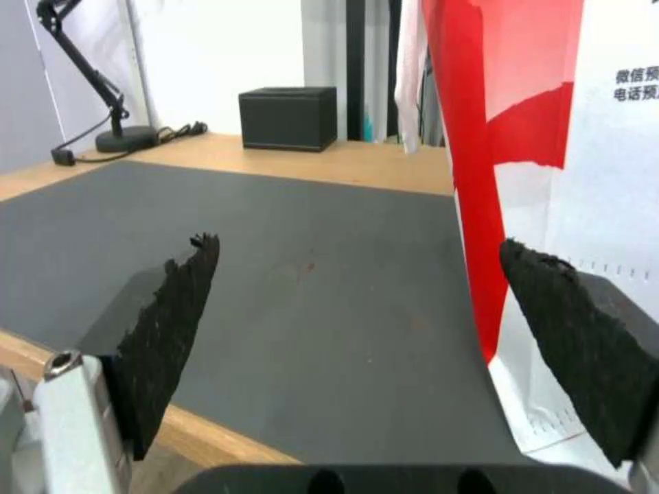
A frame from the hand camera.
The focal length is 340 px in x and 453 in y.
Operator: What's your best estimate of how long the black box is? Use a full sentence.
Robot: The overall length of the black box works out to 8.9in.
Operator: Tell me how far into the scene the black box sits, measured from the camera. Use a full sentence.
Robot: From where the picture was taken, the black box is about 29.8in away.
